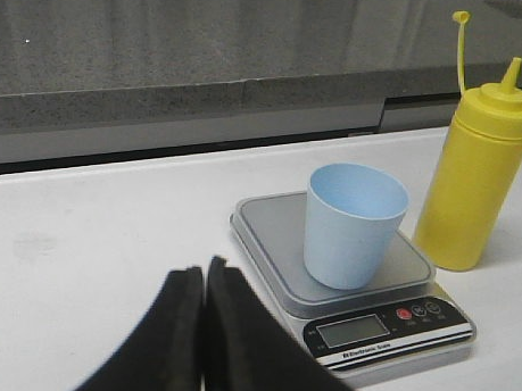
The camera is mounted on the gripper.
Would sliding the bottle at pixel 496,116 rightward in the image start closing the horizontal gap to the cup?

no

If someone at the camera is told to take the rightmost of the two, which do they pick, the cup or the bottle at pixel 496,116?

the bottle

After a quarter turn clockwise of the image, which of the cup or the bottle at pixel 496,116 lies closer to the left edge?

the cup

